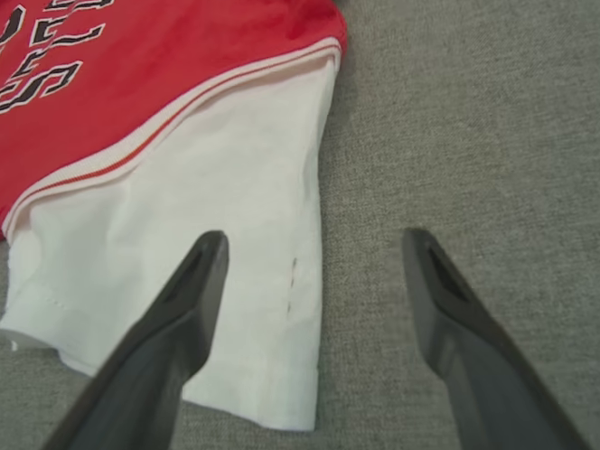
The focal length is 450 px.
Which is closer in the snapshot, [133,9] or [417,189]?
[417,189]

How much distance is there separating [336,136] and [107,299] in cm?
10.1

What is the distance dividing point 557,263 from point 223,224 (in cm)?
10.6

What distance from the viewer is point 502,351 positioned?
0.233ft

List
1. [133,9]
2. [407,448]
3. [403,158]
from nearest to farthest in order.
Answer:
[407,448] → [403,158] → [133,9]

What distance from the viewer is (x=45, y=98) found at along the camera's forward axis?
23.4 centimetres

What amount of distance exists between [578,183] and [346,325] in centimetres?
8.2

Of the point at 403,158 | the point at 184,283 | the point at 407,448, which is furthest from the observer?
the point at 403,158

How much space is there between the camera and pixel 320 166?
16.3 centimetres

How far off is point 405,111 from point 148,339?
4.82 inches

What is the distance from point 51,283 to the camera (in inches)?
6.04

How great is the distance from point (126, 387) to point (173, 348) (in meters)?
0.011

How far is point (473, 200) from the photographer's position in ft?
0.462

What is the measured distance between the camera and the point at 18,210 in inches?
6.90

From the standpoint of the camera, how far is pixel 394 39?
0.583 ft

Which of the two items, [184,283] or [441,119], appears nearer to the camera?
[184,283]

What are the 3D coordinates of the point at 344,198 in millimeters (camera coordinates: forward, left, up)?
(155, -16, 9)

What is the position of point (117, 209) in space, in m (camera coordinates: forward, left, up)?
(0.173, 0.071, 0.006)

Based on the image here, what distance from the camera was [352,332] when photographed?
0.458 ft

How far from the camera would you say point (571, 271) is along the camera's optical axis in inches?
4.92

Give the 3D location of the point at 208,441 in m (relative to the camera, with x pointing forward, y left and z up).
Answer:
(0.145, 0.029, -0.069)
